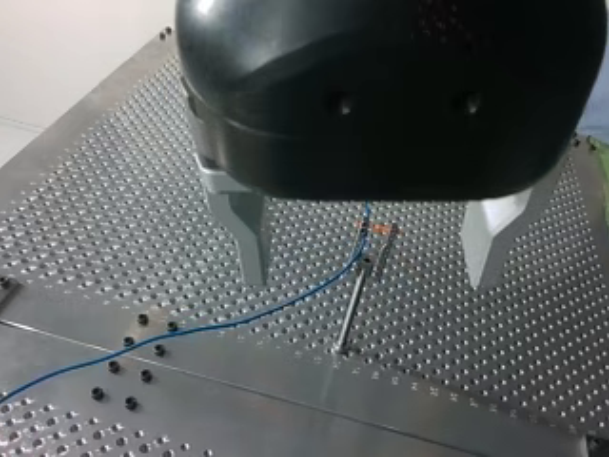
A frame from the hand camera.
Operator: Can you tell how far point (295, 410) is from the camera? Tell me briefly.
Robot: Roughly 52.4 cm.
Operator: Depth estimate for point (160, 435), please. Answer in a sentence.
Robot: I'd estimate 48.8 cm.
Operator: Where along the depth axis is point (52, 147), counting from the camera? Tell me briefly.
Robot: Around 77.2 cm.
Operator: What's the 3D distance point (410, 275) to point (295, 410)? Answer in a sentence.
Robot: It's about 24.0 cm.
